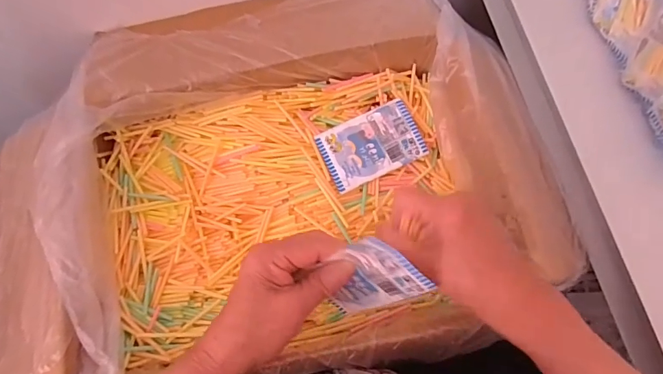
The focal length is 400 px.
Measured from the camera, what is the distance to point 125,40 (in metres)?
0.44

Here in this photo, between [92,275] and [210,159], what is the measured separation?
0.509ft

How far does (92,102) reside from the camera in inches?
15.25

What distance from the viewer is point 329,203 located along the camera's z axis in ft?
1.36

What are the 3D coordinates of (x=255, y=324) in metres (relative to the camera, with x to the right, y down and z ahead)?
(-0.052, 0.093, 0.274)

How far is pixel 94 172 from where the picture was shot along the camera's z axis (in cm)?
37.8

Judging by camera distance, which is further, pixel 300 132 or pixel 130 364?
pixel 300 132

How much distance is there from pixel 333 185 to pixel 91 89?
0.826ft

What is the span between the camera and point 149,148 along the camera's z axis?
1.429ft

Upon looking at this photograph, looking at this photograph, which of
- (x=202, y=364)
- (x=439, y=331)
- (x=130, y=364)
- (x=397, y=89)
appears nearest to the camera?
(x=202, y=364)

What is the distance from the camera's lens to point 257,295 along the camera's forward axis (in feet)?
0.92

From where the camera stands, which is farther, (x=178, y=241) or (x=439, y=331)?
(x=178, y=241)

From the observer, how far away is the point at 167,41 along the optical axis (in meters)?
0.43

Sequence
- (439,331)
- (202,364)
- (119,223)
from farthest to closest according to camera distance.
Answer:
(119,223) > (439,331) > (202,364)

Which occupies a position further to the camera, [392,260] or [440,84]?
[440,84]

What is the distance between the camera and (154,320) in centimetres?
37.8

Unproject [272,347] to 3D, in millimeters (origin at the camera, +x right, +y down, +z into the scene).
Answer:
(-41, 110, 276)

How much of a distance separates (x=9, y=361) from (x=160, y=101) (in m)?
0.27

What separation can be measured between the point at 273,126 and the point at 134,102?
0.14m

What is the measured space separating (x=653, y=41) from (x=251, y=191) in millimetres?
389

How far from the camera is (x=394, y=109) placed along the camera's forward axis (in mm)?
433

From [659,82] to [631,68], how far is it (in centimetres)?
2.8

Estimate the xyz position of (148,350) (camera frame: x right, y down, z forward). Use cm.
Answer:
(-17.1, 15.3, 37.6)
